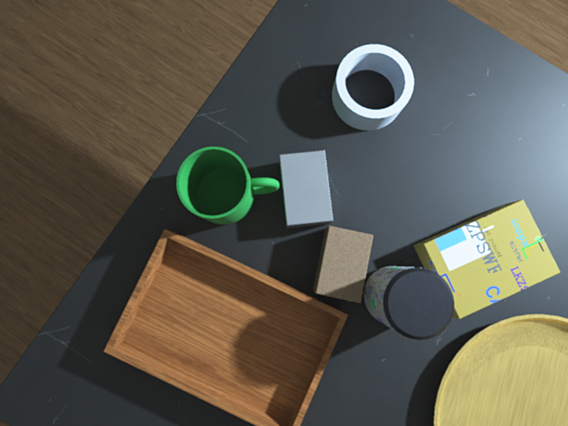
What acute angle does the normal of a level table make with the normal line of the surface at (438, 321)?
about 0°

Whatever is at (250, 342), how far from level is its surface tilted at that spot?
about 0°

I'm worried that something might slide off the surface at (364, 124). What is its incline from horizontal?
about 90°

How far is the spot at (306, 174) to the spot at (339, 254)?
about 0.106 m

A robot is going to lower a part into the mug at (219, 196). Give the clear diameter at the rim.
about 0.075 m

